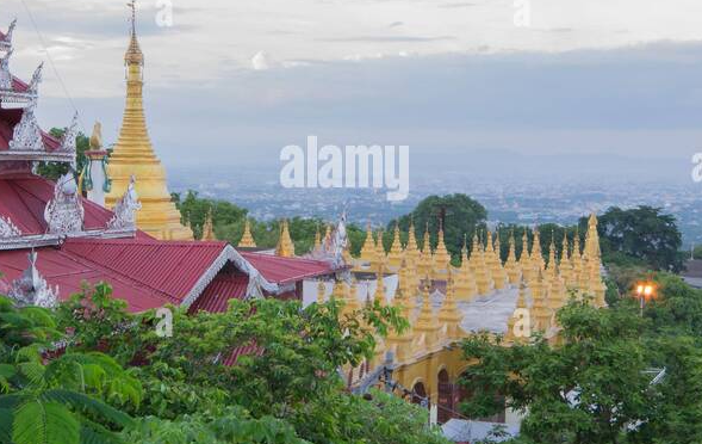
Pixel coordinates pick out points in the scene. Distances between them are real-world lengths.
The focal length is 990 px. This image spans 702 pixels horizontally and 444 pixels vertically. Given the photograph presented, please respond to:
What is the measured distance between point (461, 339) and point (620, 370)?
8.12 metres

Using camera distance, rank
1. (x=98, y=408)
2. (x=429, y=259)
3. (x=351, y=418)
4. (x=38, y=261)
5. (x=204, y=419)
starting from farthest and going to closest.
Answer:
(x=429, y=259) → (x=38, y=261) → (x=351, y=418) → (x=204, y=419) → (x=98, y=408)

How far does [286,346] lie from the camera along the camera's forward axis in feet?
44.6

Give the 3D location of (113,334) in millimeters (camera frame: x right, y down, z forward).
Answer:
(-3678, 1747, 15275)

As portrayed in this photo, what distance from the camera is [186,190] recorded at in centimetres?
7567

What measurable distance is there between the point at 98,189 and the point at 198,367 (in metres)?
25.1

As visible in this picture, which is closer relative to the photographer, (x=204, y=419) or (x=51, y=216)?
(x=204, y=419)

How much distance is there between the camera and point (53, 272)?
21157 mm

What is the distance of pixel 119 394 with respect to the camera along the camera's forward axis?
31.4ft

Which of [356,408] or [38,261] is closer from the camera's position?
[356,408]

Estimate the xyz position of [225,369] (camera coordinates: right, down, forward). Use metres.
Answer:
(-1.78, 2.10, 14.04)

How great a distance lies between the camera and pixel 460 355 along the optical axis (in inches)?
1186

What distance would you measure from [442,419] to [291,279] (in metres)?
6.47

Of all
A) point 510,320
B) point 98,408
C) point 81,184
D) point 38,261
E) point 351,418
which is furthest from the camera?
point 81,184

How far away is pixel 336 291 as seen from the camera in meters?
23.6

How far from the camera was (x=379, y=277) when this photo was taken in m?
36.8

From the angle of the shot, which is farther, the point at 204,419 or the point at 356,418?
the point at 356,418

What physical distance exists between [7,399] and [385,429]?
8.18m

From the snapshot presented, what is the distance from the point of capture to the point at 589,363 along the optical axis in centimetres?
2226

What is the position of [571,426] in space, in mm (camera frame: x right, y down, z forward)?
(4746, 4404, 21284)

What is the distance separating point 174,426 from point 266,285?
14.3 m

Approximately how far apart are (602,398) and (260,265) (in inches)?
388

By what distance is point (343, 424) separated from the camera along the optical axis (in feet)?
43.7
